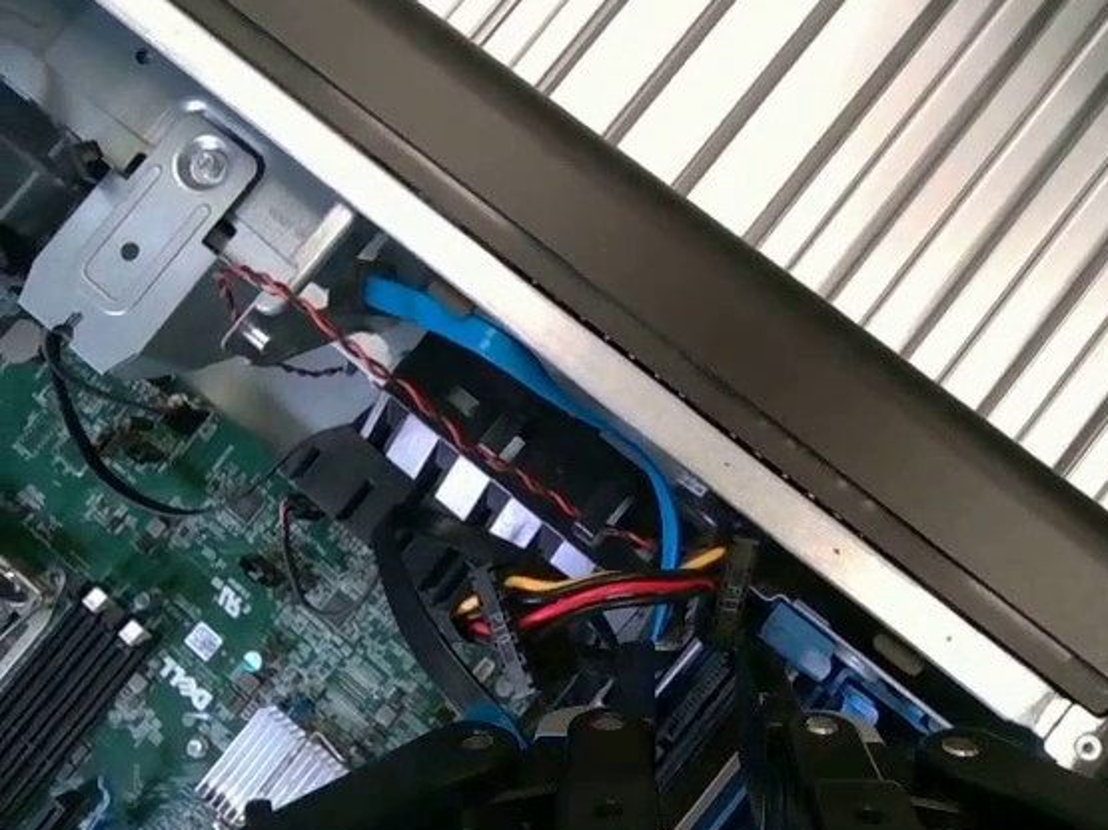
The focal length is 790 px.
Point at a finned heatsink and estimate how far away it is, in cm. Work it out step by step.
Pixel: (270, 765)
Edge pixels: (223, 820), (311, 732)
Apparent size = sqrt((311 - 223)^2 + (820 - 732)^2) = 124 px
Actual size: about 4.8 cm
Distance = focal length * actual size / apparent size = 790 * 4.8 / 124 = 30.6 cm
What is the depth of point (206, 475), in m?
0.332
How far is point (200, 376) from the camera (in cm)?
34.2
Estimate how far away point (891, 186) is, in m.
0.352
